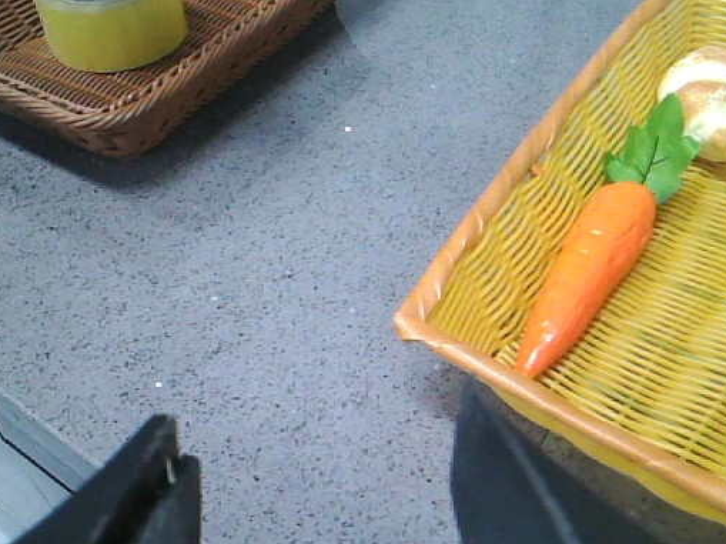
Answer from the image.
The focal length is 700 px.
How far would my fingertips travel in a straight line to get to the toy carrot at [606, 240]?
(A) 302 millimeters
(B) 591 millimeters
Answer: A
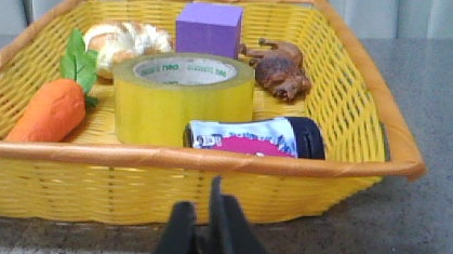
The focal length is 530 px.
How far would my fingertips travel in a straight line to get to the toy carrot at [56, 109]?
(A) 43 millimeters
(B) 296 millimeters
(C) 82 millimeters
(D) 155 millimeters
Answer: B
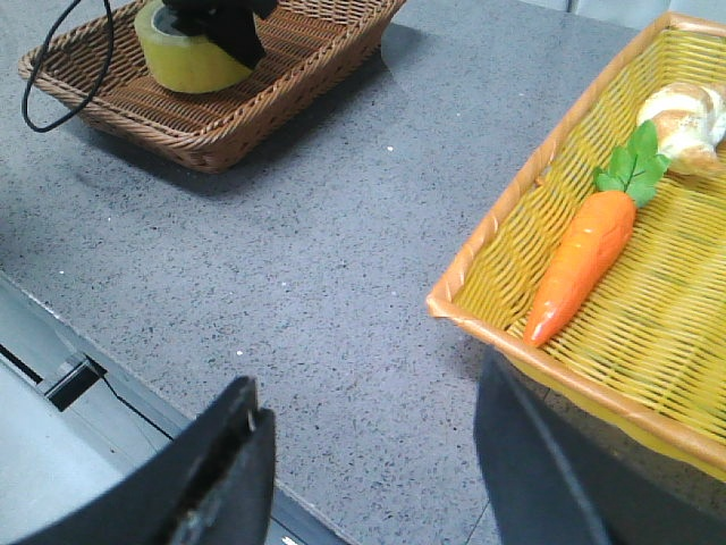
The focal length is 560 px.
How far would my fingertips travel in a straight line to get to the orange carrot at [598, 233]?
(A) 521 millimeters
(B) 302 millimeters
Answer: B
